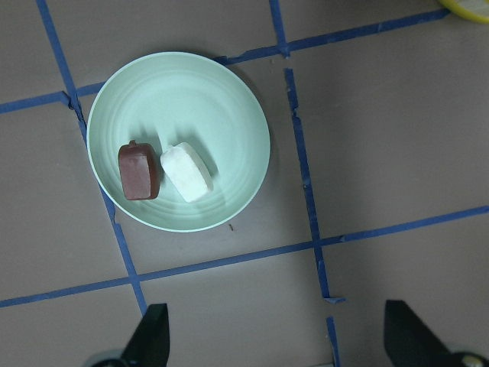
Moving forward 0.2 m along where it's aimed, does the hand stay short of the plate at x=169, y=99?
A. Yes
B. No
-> A. Yes
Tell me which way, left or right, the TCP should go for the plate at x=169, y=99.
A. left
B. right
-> A. left
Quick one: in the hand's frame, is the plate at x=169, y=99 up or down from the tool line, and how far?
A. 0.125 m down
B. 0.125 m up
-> B. 0.125 m up
